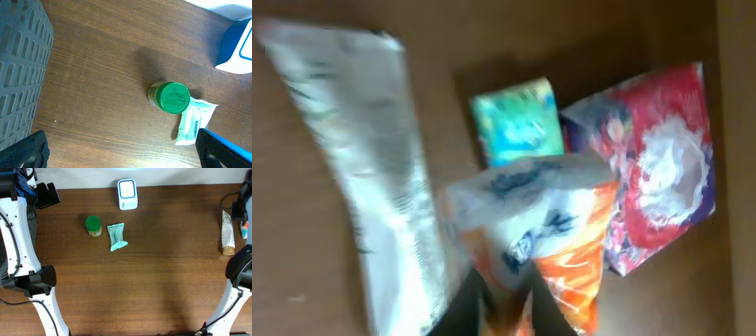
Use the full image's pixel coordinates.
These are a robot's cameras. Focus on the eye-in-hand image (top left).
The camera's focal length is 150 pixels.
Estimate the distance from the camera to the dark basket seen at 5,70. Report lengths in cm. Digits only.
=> 16.1
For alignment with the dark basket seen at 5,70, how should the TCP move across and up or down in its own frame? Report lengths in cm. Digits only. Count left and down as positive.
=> +12.6, -1.5
